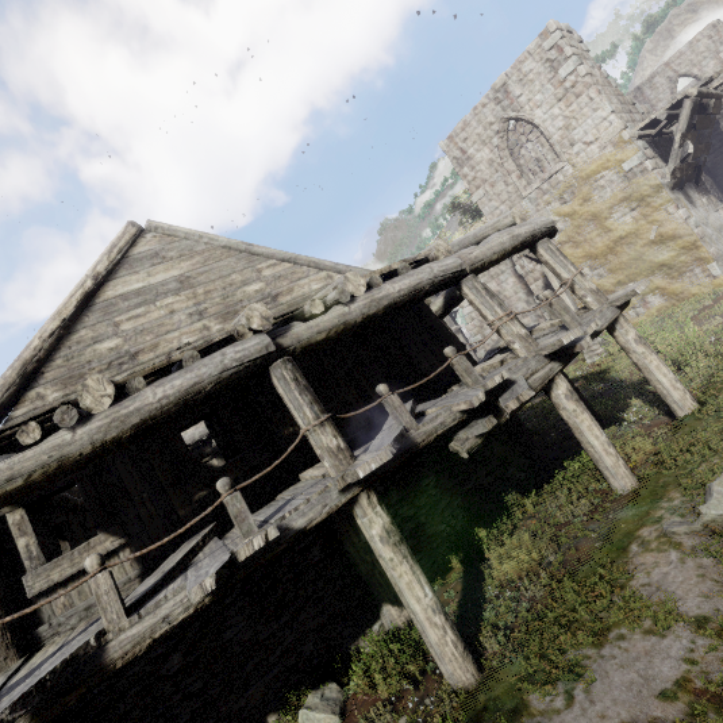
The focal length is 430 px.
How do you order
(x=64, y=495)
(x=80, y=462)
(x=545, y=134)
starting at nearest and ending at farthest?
(x=80, y=462) → (x=64, y=495) → (x=545, y=134)

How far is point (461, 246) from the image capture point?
10824 millimetres

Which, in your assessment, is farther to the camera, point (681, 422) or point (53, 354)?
point (681, 422)

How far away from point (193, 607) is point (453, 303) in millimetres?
9861

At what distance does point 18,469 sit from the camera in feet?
15.1

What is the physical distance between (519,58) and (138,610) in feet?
68.6

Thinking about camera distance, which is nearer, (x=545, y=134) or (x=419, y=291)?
(x=419, y=291)

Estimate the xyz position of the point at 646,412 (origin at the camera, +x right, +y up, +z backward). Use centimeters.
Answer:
(647, -117, -1016)

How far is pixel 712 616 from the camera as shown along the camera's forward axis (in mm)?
4191

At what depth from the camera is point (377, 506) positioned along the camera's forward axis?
5.67 metres

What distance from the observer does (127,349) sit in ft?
25.7

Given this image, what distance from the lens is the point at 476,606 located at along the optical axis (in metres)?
6.55

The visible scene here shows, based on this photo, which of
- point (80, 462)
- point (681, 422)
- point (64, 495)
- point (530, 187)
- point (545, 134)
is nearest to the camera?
point (80, 462)

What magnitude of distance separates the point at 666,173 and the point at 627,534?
14.3 m

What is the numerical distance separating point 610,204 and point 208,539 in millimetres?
17825

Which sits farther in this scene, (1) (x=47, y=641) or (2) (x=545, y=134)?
(2) (x=545, y=134)

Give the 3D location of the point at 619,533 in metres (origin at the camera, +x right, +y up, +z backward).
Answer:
(3.63, -2.43, -6.29)

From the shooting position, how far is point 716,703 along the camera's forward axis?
3523 mm

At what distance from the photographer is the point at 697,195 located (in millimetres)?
17646

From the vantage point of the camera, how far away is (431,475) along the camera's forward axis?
28.9 ft

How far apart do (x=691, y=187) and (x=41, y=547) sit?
23.1 metres

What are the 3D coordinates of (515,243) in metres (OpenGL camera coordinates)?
(3.08, 2.38, -8.85)

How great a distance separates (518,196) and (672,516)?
1613 cm
